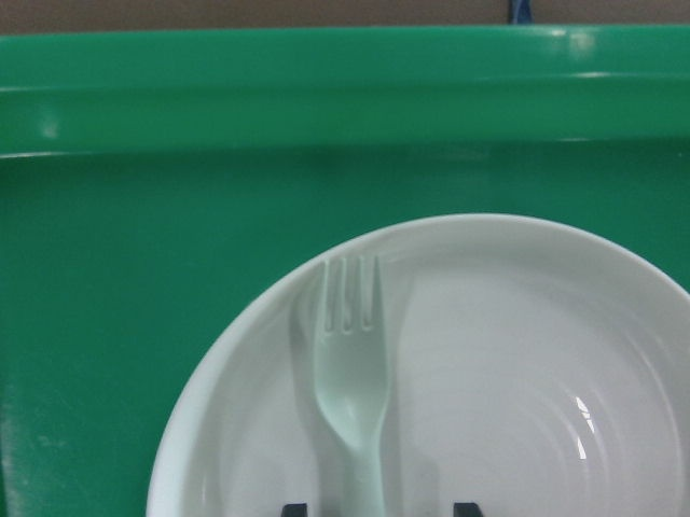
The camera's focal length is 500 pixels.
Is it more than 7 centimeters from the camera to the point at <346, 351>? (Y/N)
Y
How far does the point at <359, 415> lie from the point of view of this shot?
15.2 centimeters
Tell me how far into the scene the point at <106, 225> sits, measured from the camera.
15.2 centimeters
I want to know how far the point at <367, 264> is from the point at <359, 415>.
4.7 centimeters
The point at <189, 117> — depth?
13.6 centimeters
